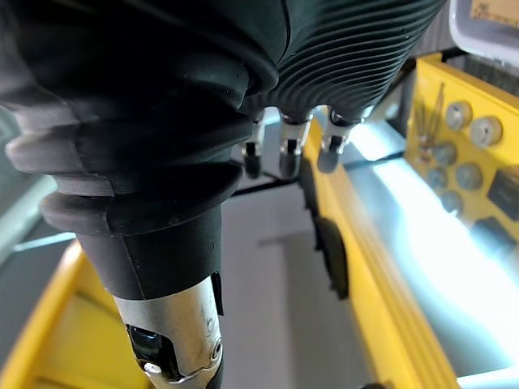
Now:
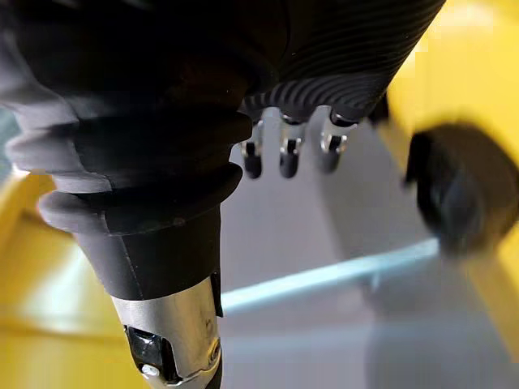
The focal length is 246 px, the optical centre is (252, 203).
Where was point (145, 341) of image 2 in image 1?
on the gripper
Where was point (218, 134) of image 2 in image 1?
on the gripper
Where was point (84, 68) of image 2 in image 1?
on the gripper
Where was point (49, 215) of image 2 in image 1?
on the gripper
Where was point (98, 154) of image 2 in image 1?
on the gripper
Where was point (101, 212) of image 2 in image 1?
on the gripper
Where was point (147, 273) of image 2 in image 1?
on the gripper
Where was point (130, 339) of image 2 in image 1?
on the gripper
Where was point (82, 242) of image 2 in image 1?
on the gripper
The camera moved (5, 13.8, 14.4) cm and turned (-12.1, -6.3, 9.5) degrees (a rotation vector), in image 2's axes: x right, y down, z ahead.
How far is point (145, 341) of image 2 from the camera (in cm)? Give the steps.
Match in image 1: it moves with the camera, so can't triangulate
Estimated depth ≈ 8.4 cm
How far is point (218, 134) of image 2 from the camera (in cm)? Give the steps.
Match in image 1: it moves with the camera, so can't triangulate
Estimated depth ≈ 6.1 cm
